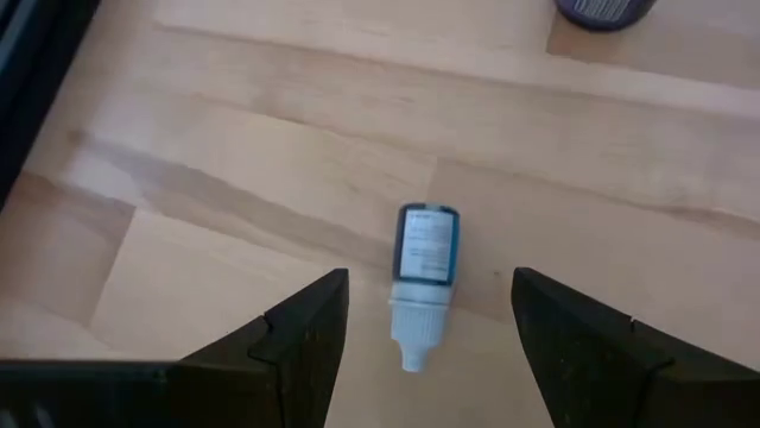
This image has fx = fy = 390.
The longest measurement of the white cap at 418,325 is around 2.1 centimeters.
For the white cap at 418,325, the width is 1.4 centimeters.
